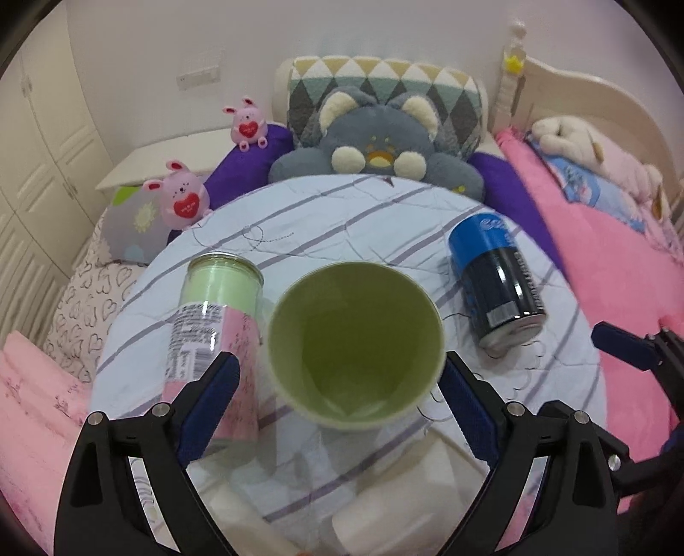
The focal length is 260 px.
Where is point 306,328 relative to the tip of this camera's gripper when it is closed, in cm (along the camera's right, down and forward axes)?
(-1.7, -0.8, 1.7)

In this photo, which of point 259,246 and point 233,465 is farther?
point 259,246

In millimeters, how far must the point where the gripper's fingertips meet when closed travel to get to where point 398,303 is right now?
40

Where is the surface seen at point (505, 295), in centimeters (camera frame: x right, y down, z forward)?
(12.6, 1.1, 16.7)

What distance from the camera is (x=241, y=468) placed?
149 millimetres

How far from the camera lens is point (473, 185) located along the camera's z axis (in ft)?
2.05

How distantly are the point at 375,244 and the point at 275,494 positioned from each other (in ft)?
0.80

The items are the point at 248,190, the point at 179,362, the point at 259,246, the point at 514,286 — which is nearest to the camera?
the point at 179,362

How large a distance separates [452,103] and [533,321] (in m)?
0.83

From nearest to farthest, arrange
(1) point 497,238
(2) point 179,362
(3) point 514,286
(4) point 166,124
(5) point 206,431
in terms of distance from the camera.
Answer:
(5) point 206,431
(2) point 179,362
(3) point 514,286
(1) point 497,238
(4) point 166,124

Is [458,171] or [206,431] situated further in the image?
[458,171]

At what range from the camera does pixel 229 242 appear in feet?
0.89

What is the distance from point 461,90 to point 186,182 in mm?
874

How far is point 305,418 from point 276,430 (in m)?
0.02

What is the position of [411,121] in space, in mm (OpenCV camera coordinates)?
(219, -466, 645)

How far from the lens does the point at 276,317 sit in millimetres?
118

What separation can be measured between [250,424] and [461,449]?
0.15 meters

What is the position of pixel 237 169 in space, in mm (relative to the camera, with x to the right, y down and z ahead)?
(-264, -297, 621)

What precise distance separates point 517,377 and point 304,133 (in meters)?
0.89

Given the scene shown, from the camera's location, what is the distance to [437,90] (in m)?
0.66

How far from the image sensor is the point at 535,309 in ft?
0.51

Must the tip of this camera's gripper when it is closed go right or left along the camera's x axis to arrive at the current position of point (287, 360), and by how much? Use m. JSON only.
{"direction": "left", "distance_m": 0.024}

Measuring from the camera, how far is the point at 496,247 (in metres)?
0.19

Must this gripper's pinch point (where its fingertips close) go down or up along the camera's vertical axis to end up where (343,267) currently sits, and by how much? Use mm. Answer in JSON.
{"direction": "up", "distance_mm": 42}

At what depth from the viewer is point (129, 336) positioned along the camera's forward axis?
205mm

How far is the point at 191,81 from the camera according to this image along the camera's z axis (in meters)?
0.81

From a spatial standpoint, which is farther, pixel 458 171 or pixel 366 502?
pixel 458 171
